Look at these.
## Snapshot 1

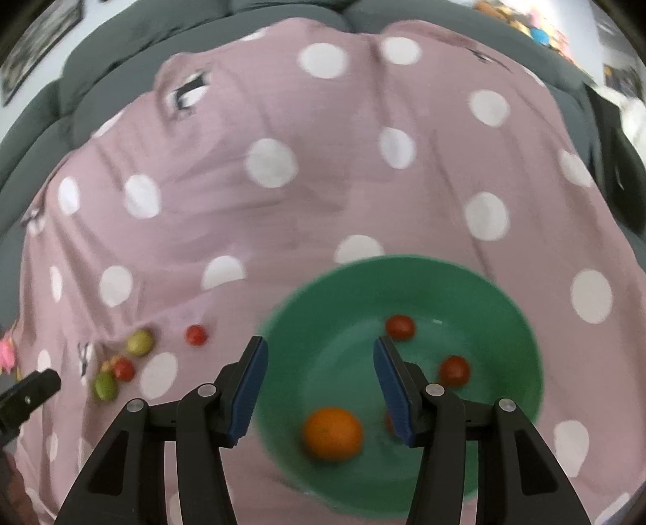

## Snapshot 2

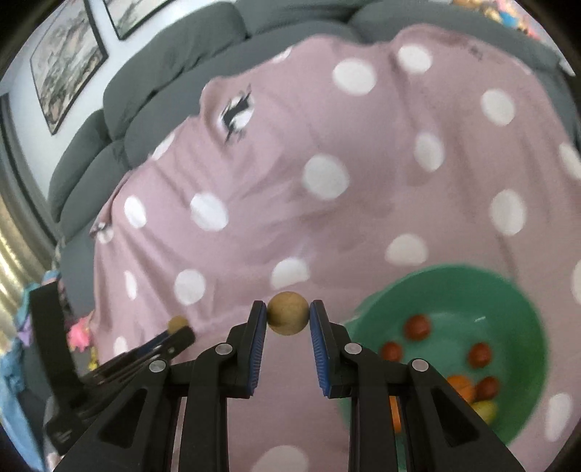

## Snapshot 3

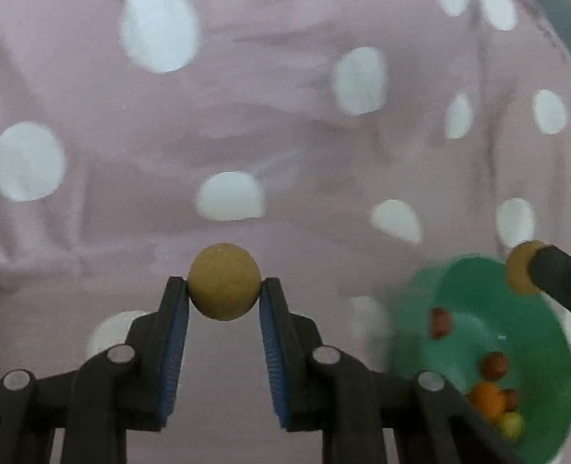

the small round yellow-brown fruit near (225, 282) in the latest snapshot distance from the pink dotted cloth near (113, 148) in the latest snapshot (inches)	9.1
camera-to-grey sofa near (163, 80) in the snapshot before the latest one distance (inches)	16.1
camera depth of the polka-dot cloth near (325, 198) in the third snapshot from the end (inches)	14.5
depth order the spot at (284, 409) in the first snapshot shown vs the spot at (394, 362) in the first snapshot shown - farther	spot at (284, 409) in the first snapshot shown
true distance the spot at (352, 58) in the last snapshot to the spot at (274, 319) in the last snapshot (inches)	11.2
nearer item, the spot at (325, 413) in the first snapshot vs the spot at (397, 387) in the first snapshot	spot at (397, 387) in the first snapshot
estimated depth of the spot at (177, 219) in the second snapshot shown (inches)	14.8
